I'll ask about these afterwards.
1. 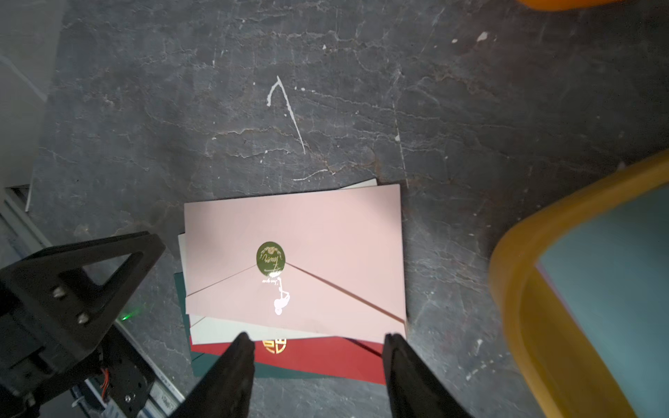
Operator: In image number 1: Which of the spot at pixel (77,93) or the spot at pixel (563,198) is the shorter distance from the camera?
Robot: The spot at pixel (563,198).
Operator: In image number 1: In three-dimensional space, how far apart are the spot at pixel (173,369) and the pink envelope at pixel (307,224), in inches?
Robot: 9.3 inches.
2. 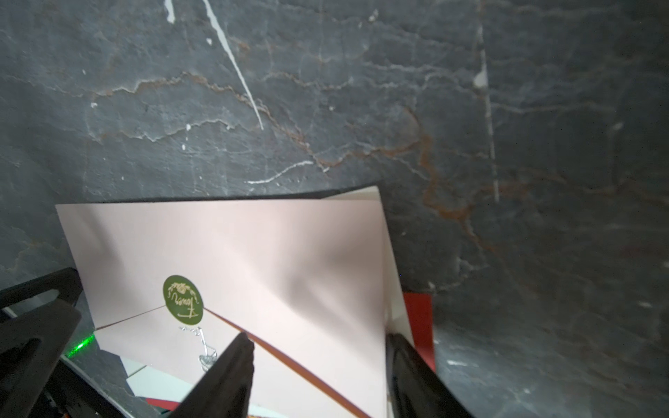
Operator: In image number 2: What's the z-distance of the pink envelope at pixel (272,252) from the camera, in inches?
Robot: 4.1 inches.
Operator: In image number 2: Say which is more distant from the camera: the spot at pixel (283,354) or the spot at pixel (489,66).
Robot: The spot at pixel (283,354).
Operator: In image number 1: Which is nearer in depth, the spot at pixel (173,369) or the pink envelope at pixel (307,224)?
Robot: The pink envelope at pixel (307,224).
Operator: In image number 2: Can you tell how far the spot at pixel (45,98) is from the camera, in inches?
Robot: 4.7 inches.
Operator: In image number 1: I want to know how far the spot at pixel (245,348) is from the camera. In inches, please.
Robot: 3.3 inches.
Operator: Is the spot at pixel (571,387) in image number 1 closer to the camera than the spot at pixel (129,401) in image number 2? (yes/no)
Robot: Yes.
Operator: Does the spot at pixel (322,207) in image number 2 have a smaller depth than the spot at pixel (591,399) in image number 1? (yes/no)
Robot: Yes.
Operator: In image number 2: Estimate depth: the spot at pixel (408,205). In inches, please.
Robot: 3.3 inches.
